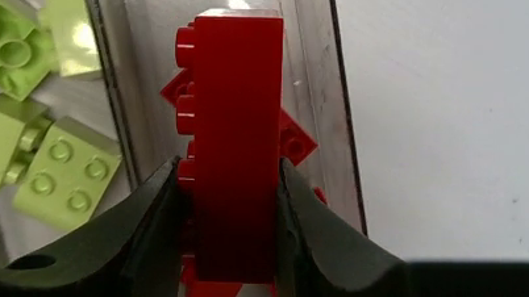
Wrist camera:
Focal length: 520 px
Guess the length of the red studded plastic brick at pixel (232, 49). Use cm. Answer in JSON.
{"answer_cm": 6.5}

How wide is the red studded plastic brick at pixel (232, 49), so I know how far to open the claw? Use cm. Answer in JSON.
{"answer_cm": 1.9}

